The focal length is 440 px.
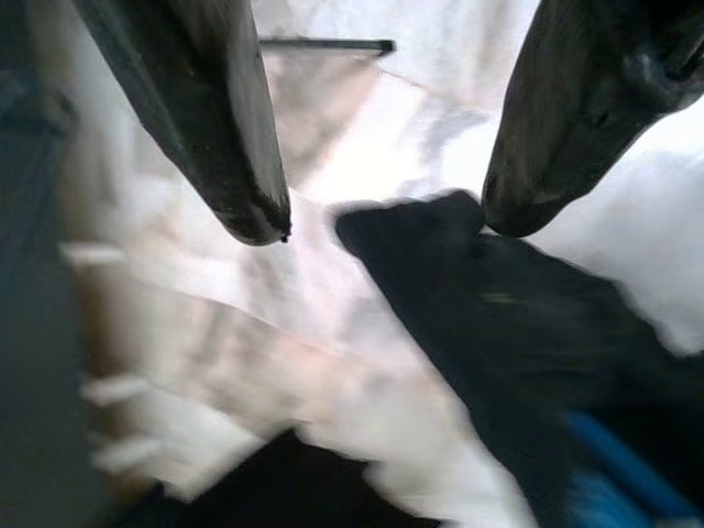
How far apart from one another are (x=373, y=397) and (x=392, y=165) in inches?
19.47

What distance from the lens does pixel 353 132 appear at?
3.073ft

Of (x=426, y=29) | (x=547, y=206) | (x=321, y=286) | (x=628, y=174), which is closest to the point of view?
(x=547, y=206)

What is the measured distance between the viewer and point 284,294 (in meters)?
1.05

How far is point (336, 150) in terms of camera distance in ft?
3.15

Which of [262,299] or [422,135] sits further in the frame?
[262,299]

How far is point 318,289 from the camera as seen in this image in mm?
1002

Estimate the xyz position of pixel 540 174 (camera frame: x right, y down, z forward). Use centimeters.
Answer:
(3.2, -1.7, 7.5)

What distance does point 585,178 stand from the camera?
0.07 meters

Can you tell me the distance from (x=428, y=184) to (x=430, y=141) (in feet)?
0.28

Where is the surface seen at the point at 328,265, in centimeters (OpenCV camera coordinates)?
(-5.8, -1.4, 98.7)

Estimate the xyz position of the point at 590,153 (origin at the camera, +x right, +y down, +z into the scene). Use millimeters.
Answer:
(36, -18, 67)

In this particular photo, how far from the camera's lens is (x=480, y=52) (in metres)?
0.81

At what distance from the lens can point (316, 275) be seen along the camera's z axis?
3.291ft

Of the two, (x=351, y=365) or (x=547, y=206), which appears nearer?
(x=547, y=206)

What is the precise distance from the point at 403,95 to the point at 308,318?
526mm

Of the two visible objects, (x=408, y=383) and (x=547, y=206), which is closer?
(x=547, y=206)

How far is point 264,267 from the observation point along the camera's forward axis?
107.4 cm

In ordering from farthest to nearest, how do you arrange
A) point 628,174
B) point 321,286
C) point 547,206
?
point 321,286 > point 628,174 > point 547,206

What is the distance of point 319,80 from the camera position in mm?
968

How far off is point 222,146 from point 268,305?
103.6 centimetres

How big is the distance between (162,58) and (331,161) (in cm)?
92.7

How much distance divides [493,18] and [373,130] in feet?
0.97
